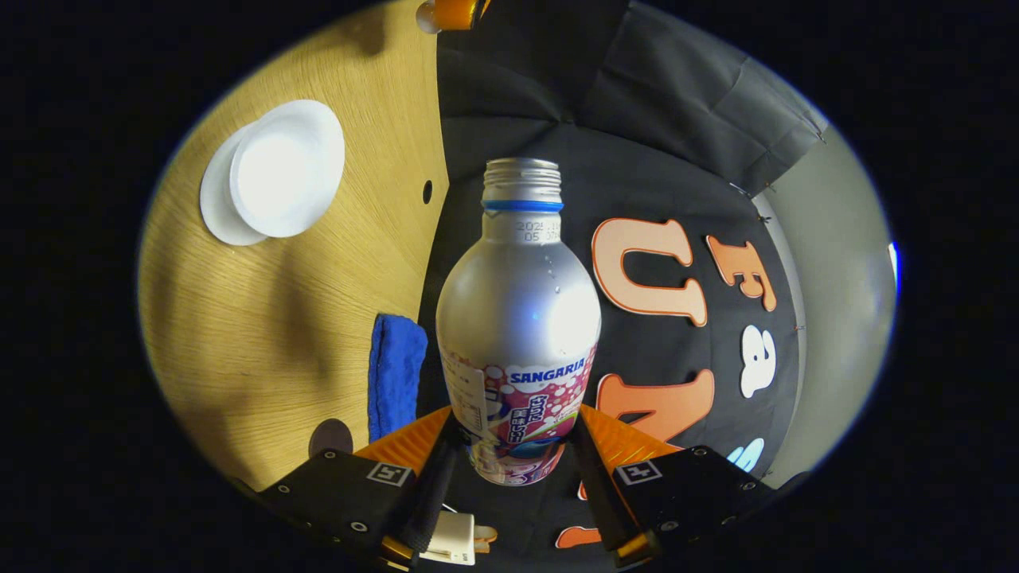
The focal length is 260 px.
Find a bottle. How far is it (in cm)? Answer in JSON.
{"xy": [518, 311], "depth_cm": 7.4}
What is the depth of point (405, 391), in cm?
37.8
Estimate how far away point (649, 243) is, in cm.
54.3
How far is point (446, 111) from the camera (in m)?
0.520
